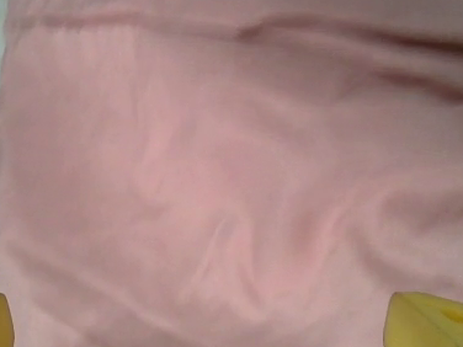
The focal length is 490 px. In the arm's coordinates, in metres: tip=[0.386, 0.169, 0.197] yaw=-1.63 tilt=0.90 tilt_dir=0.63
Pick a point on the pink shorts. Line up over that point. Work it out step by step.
Pink shorts: at (270, 166)
Going straight down, the gripper lands at: (406, 271)
Gap right in the image ≈ -0.059 m
Gap up in the image ≈ 0.048 m
Image right, in the arm's axes = (cos(yaw), sin(yaw)) = (cos(-1.63), sin(-1.63)) = (-0.059, -0.998)
Image up, in the arm's axes = (-sin(yaw), cos(yaw)) = (0.998, -0.059)
Move = gap right × image right + gap up × image up = -0.059 × (-0.059, -0.998) + 0.048 × (0.998, -0.059) = (0.051, 0.056) m
Goal = tip + move = (0.386, 0.169) + (0.051, 0.056) = (0.437, 0.225) m
Distance to move = √(0.051² + 0.056²) = 0.076 m
Lined up before the move (within 0.02 m)? 0.076 ≥ 0.02, so no
